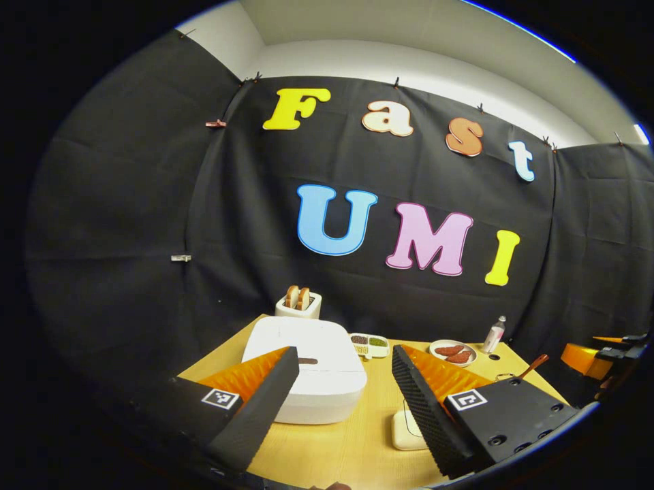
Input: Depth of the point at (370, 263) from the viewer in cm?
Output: 86.5 centimeters.
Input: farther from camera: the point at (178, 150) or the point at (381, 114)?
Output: The point at (381, 114).
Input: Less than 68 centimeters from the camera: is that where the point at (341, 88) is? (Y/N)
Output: N.
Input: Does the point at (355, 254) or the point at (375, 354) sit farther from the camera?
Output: The point at (355, 254).
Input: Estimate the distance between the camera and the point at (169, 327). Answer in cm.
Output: 72.5 centimeters.
